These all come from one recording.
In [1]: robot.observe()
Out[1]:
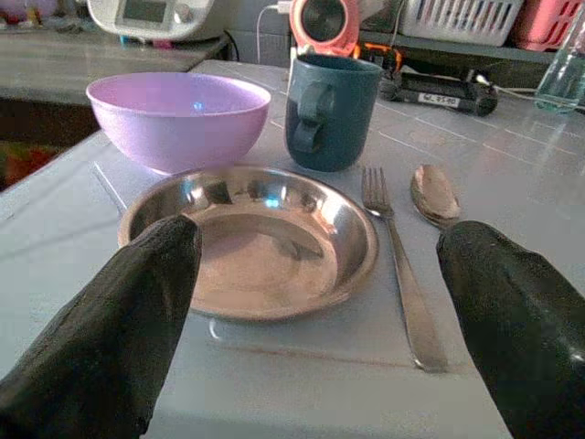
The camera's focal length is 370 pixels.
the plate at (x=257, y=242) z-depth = 23 cm.
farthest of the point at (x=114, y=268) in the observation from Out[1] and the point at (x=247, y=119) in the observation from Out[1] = The point at (x=247, y=119) in the observation from Out[1].
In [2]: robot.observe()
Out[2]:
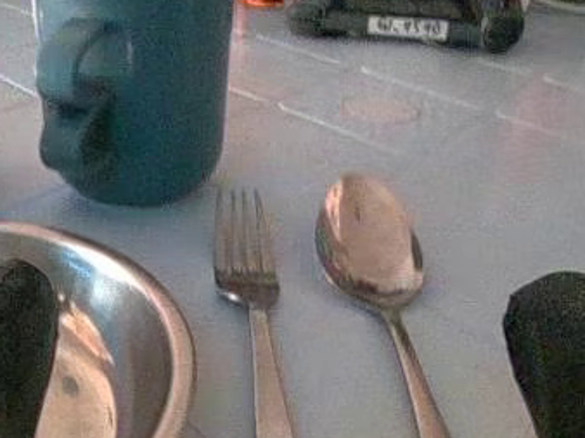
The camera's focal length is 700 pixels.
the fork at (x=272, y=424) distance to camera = 19 cm.
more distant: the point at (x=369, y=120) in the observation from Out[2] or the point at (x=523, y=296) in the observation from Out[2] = The point at (x=369, y=120) in the observation from Out[2].
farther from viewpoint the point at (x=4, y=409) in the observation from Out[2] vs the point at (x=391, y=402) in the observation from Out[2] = The point at (x=391, y=402) in the observation from Out[2].
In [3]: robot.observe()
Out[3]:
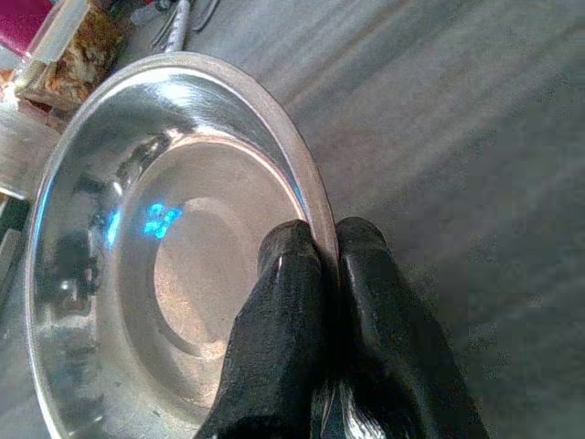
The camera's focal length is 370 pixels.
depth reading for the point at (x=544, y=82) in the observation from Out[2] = 52 cm.
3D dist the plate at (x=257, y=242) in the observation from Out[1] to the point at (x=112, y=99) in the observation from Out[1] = 18 cm.
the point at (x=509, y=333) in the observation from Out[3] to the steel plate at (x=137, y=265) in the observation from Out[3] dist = 15 cm.
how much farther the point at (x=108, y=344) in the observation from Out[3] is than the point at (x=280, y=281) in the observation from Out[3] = 9 cm.
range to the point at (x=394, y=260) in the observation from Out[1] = 23 cm.
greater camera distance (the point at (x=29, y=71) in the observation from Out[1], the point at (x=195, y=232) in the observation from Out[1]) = The point at (x=29, y=71) in the observation from Out[1].
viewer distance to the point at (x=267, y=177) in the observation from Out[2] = 34 cm.
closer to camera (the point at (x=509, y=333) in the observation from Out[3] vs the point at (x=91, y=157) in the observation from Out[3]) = The point at (x=509, y=333) in the observation from Out[3].
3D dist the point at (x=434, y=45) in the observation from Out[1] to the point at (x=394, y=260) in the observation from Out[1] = 65 cm.
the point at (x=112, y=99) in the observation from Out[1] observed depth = 29 cm.
